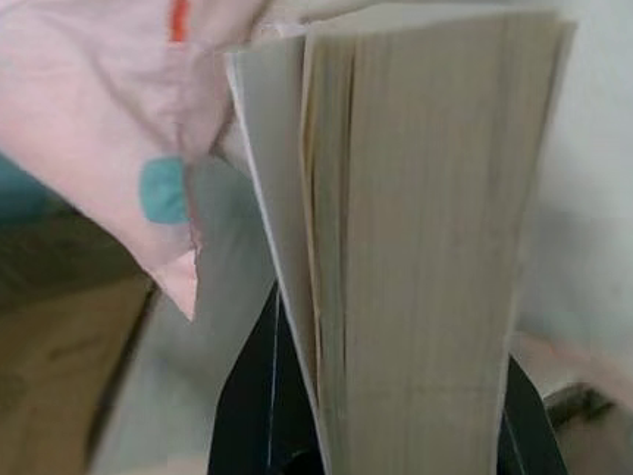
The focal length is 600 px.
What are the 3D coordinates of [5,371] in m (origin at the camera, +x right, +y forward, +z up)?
(-0.399, 0.771, -0.170)

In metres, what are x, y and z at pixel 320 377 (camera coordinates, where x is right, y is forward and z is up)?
(0.000, 0.067, -0.015)

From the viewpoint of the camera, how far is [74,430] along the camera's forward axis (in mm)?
946

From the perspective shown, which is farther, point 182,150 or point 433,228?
point 182,150

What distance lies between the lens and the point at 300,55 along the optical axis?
6.0 cm

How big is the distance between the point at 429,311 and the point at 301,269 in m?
0.015

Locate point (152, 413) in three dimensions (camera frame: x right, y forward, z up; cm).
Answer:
(-27.1, 100.2, -28.8)

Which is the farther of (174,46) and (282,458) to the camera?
(174,46)

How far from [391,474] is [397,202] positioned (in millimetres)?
31

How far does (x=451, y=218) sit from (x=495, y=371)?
0.059ft

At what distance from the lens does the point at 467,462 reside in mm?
69

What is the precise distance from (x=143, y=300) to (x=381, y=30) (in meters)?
0.908

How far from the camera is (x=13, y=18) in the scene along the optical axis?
0.224m

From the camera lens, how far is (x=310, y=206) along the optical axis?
0.206 feet

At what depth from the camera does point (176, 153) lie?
0.962ft

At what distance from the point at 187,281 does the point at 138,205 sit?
5.2cm

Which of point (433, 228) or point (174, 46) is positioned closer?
point (433, 228)

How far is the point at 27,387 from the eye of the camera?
0.808 meters

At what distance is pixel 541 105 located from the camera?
0.195ft

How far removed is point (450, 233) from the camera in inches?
2.50
